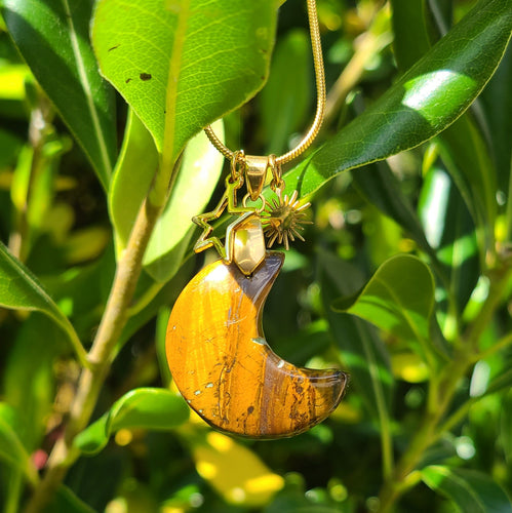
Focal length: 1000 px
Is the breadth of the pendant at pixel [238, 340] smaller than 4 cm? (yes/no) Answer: Yes
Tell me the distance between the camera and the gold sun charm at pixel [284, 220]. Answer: 16.1 cm
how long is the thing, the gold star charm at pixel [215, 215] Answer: 1.4 cm
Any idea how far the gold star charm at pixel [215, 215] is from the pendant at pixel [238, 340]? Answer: 2.2 cm
